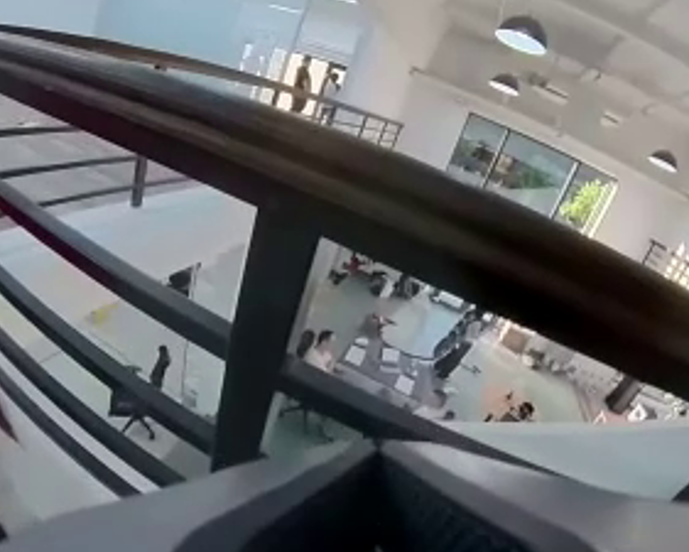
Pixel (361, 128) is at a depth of 4.9 m.
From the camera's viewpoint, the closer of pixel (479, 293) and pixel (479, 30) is pixel (479, 293).
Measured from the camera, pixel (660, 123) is 4.8 m away.
